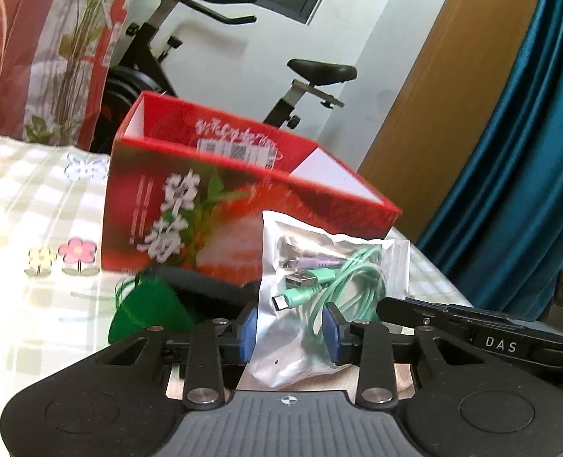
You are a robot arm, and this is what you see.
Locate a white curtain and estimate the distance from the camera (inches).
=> not in this picture
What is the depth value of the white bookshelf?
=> white bookshelf not visible
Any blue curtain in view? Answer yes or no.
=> yes
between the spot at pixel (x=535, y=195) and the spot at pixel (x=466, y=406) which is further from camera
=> the spot at pixel (x=535, y=195)
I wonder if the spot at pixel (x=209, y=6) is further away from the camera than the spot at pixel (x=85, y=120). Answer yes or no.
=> yes
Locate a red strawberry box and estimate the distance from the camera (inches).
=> (x=232, y=204), 9.7 inches
